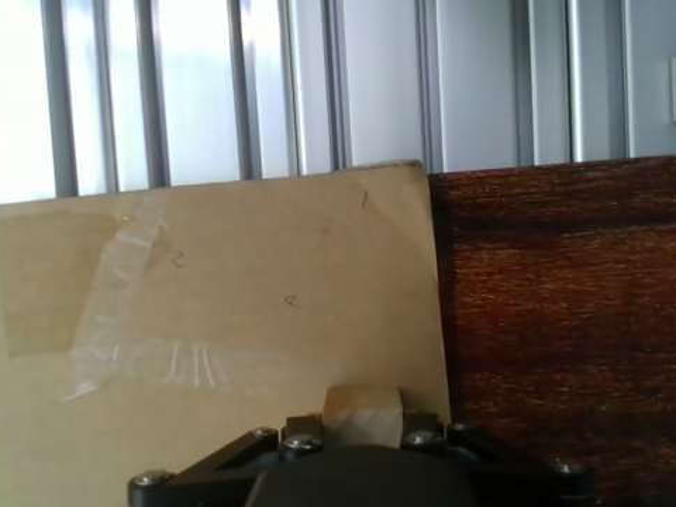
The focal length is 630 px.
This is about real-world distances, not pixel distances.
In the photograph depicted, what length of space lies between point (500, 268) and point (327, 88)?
4.30 inches

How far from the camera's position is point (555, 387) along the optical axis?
27.7 cm

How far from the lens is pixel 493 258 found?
275 millimetres

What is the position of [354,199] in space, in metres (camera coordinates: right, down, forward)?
(0.007, -0.023, 0.271)

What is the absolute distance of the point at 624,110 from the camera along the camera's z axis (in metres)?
0.270

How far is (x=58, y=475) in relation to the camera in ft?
0.935

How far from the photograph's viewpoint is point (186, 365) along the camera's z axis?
278 mm

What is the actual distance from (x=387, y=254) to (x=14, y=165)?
167 mm

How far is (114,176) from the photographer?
0.932ft

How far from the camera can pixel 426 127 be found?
0.275 metres

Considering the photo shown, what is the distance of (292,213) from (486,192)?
0.085 m

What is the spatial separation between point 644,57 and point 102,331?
26.1 cm

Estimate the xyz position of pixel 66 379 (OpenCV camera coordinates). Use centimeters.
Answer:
(-11.6, 5.4, 28.2)

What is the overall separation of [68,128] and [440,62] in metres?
0.164

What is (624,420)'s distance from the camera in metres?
0.277

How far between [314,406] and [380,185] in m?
0.100

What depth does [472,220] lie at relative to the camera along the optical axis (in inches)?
10.81

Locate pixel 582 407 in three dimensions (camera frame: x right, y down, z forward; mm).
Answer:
(108, 68, 277)
